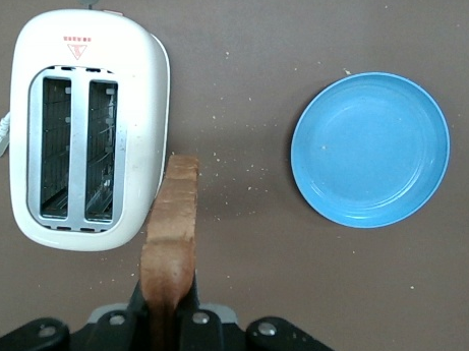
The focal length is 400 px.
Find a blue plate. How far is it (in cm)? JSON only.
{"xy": [370, 141], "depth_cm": 50.6}
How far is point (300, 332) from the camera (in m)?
0.107
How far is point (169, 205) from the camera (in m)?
0.156
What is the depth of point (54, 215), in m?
0.365
